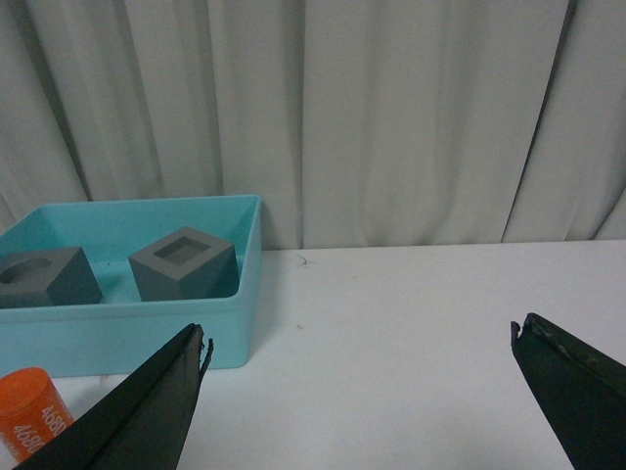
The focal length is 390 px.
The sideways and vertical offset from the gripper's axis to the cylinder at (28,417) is 229 millimeters left and 200 millimeters down.
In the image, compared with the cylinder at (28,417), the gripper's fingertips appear higher.
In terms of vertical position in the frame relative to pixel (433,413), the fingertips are further up.
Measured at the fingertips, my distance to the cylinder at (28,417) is 325 millimeters.
